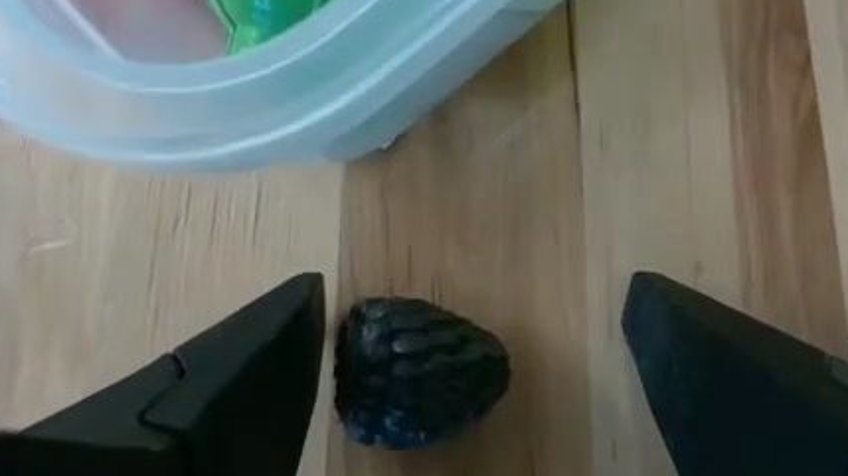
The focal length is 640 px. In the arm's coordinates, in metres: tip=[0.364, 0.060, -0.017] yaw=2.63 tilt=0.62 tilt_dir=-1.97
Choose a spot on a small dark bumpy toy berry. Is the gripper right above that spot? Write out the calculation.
Small dark bumpy toy berry: at (422, 364)
Where the gripper would land: (493, 307)
Offset right in the picture ~ -0.010 m
Offset up in the picture ~ -0.009 m
Picture right, in the arm's axes = (cos(yaw), sin(yaw)) = (cos(2.63), sin(2.63)) = (-0.872, 0.490)
Picture up, in the arm's axes = (-sin(yaw), cos(yaw)) = (-0.490, -0.872)
Move = offset right * picture right + offset up * picture up = -0.010 * (-0.872, 0.490) + (-0.009) * (-0.490, -0.872) = (0.013, 0.003) m
New position = tip + move = (0.364, 0.060) + (0.013, 0.003) = (0.377, 0.063) m
Distance to move = sqrt(0.013**2 + 0.003**2) = 0.013 m
Lined up (within 0.02 m)? 0.013 < 0.02, so yes
